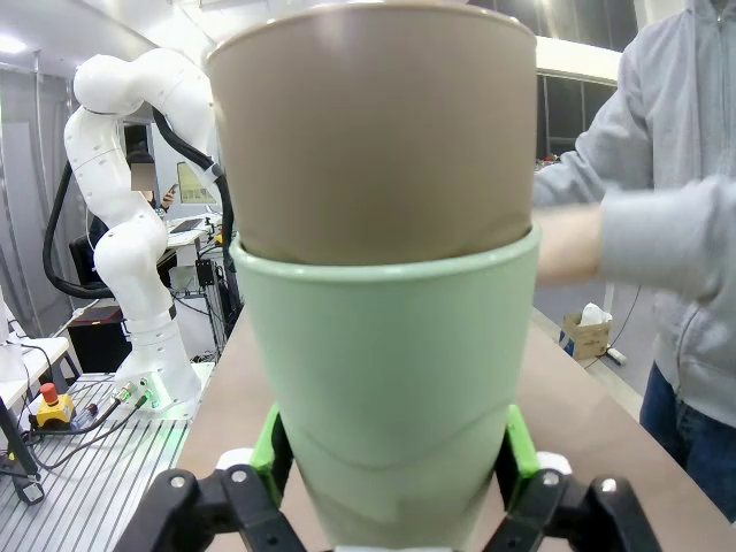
Camera distance of the spot at (x=459, y=460)?
1: 9 centimeters
2: 18 centimeters
3: 5 centimeters
Answer:
1
Please report the distance between the lens and the mint cup located at (x=391, y=378).
1: 13 centimeters
2: 8 centimeters
Answer:
2
camera to the spot at (x=254, y=247) distance pls
1: 8 centimeters
2: 4 centimeters
3: 2 centimeters
4: 1 centimeter
Answer:
1
Is the spot at (x=284, y=443) more in the foreground than the spot at (x=590, y=21)?
1: No
2: Yes
Answer:
2
how far away is the mint cup located at (x=391, y=378) from the spot at (x=459, y=460)
1: 5 centimeters
2: 3 centimeters
Answer:
2
camera to the spot at (x=230, y=406) distance pls
1: 58 centimeters
2: 270 centimeters
3: 125 centimeters
Answer:
1
If I drew a straight line from the spot at (x=284, y=443) to the spot at (x=230, y=406), how long would it be?
1: 52 centimeters
2: 25 centimeters
Answer:
1
Which one is closer to the lens, the spot at (x=238, y=445) or the spot at (x=354, y=184), in this image?
1: the spot at (x=238, y=445)
2: the spot at (x=354, y=184)
Answer:
2
